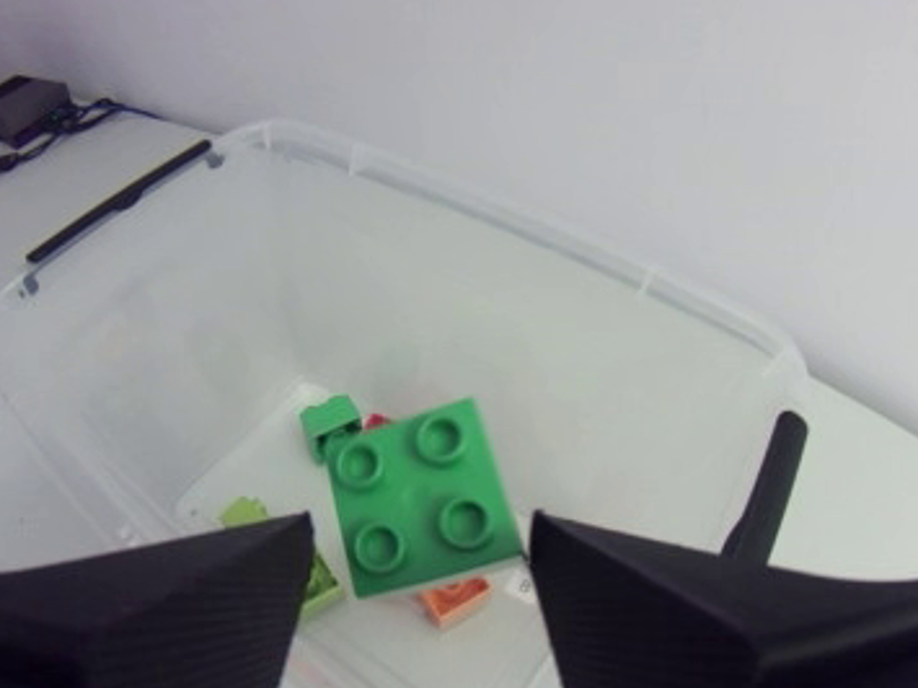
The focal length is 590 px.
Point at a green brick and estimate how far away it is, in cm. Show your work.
Location: (427, 521)
Opposite edges: (343, 524), (498, 475)
Size in the image = √((498 − 343)² + (524 − 475)²) = 163 px
Physical size ≈ 3.1 cm
Distance from the camera = focal length × physical size / size in the image = 590 × 3.1 / 163 = 11.2 cm
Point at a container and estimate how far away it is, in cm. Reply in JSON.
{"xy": [311, 275], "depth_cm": 32.2}
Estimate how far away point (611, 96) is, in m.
0.378
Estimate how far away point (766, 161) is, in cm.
34.0
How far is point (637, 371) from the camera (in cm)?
22.7
